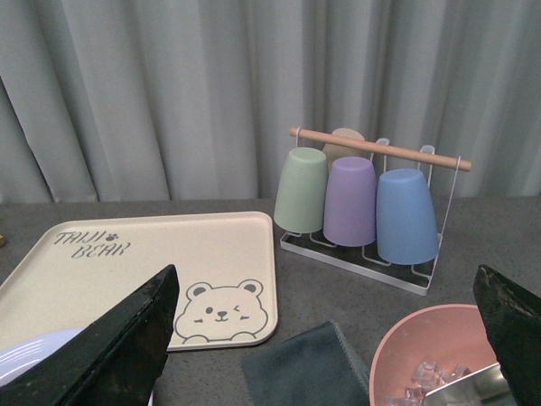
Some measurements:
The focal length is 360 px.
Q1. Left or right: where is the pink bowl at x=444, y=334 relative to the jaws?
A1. Right, I think.

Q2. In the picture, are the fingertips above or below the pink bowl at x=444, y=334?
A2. In the picture, the fingertips are above the pink bowl at x=444, y=334.

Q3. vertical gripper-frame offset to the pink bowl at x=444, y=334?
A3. Should be 227 mm down.

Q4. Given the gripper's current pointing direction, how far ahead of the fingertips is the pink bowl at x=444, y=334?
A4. 161 mm along the approach axis.

